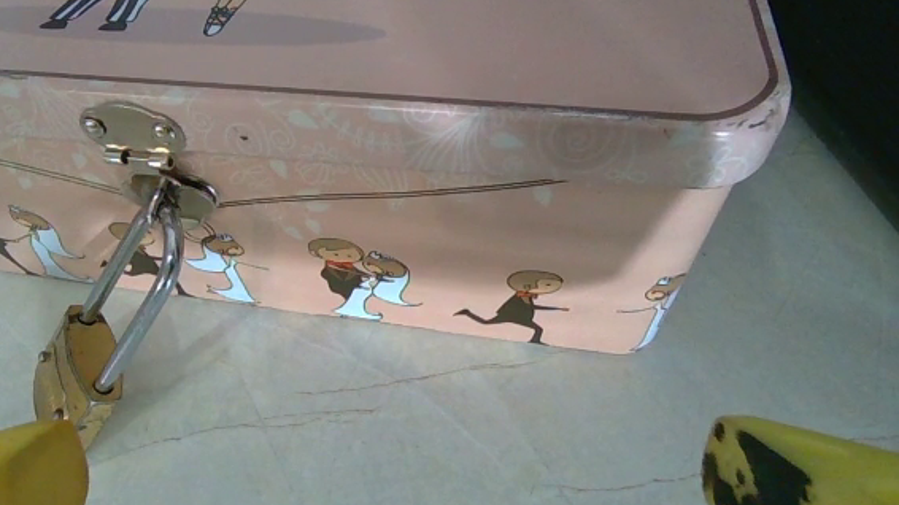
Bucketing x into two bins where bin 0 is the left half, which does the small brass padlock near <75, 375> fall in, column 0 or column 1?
column 0
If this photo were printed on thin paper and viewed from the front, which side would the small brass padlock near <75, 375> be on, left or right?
left
